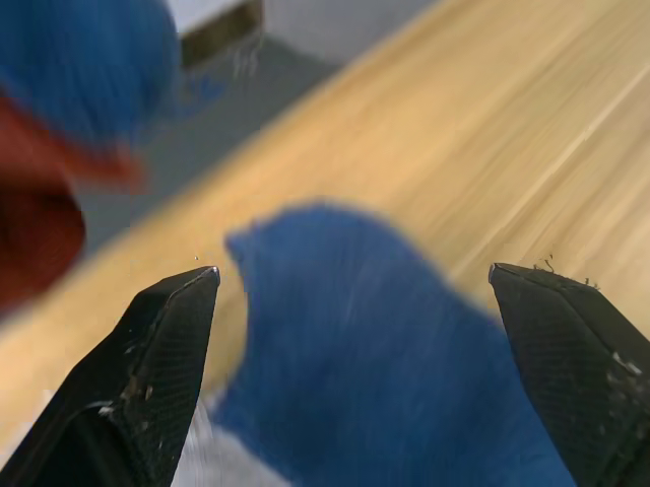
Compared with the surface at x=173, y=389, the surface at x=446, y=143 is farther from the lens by 157 mm.
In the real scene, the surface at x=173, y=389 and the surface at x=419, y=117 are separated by 213 mm, point to point.
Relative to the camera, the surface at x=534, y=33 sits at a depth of 262 mm.
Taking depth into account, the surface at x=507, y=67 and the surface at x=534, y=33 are 37 mm apart.
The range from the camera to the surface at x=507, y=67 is 252 mm.
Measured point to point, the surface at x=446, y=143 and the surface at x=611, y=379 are 187 mm apart.
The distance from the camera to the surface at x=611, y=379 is 60 mm.
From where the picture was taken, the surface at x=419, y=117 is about 238 mm away.
